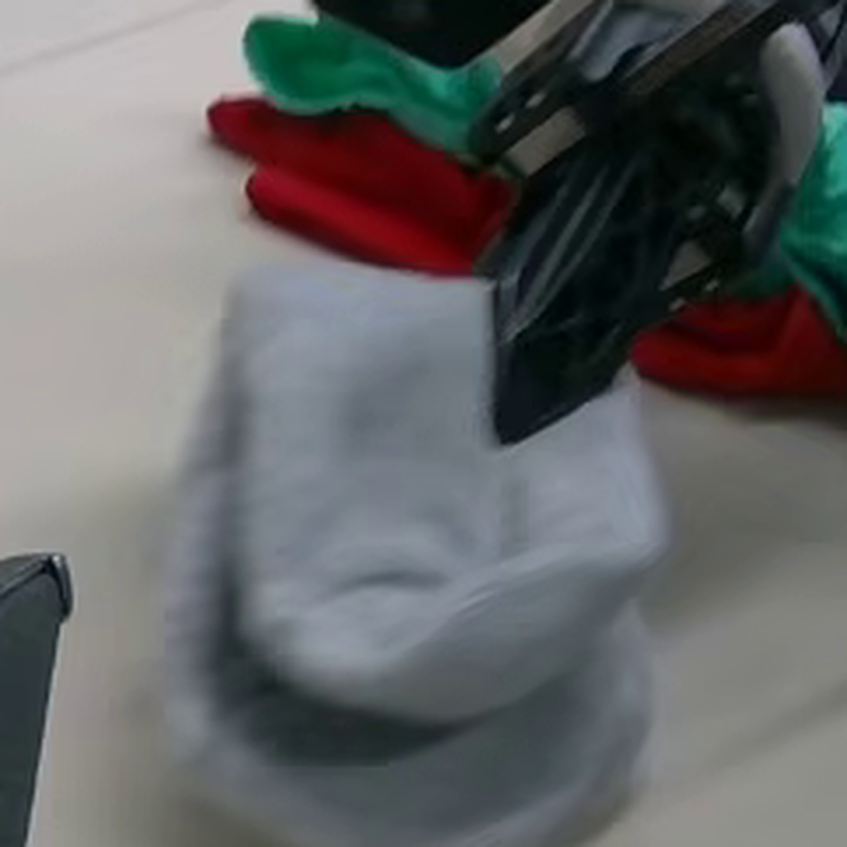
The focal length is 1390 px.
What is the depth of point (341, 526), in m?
0.209
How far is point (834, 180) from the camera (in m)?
0.416
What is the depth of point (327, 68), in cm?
46.3
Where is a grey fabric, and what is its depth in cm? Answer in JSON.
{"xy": [407, 680], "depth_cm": 18.9}
